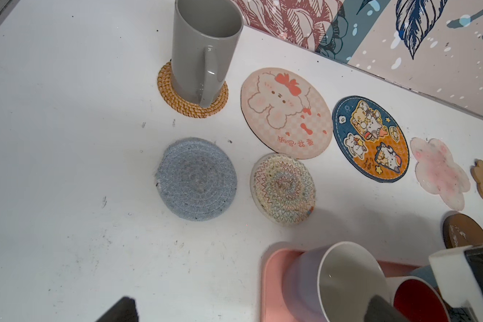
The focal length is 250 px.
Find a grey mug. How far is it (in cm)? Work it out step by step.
Position in the image: (208, 21)
Edges: (173, 37), (231, 57)
Size in pixels = √((231 − 173)² + (57 − 37)²) = 61 px
Real size ≈ 7.2 cm
Depth = focal length × real size / size in pixels = 250 × 7.2 / 61 = 29.5 cm
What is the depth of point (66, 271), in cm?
24.4
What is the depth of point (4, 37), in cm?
31.7
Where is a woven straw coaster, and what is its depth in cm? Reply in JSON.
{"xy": [191, 109], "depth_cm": 36.2}
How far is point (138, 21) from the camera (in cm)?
40.0
